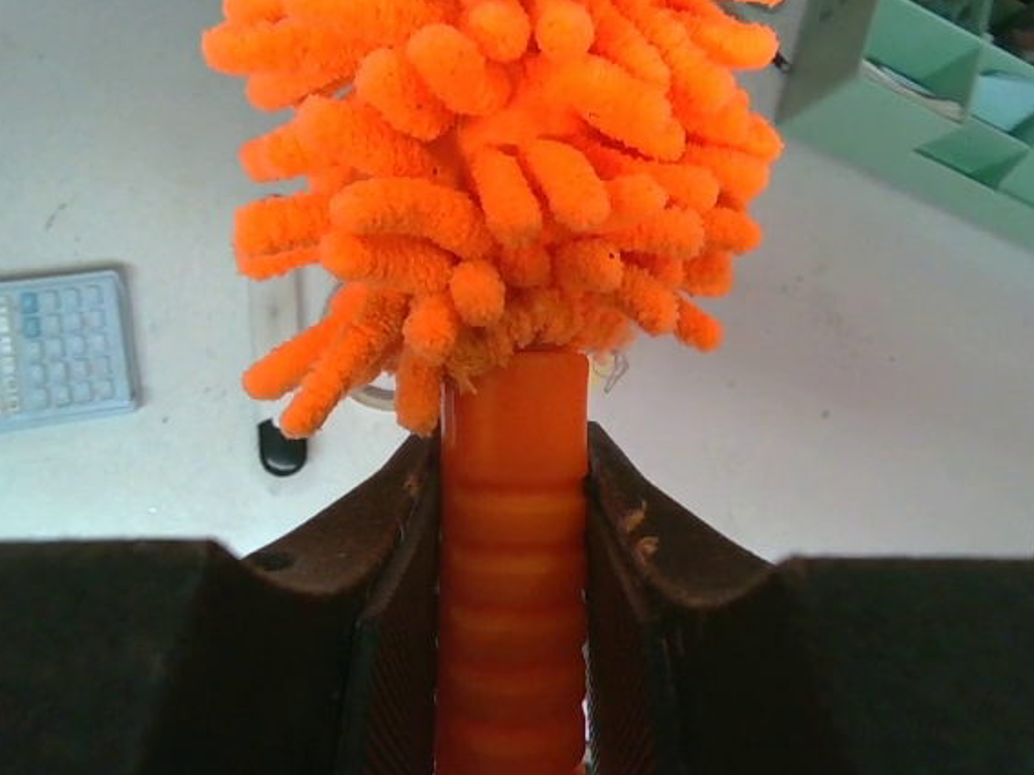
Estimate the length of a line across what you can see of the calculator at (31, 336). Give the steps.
True size ≈ 7.9 cm
Opposite edges: (25, 279), (42, 424)
Size in the image = √((42 − 25)² + (424 − 279)²) = 146 px
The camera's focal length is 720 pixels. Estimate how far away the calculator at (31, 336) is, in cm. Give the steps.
Distance = focal length × true size / size in the image = 720 × 7.9 / 146 = 39.0 cm
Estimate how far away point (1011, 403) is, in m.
0.565
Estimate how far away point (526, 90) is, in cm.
10.0
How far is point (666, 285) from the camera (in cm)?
11.2
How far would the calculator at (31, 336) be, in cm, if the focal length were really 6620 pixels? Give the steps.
Distance = focal length × true size / size in the image = 6620 × 7.9 / 146 = 358.2 cm
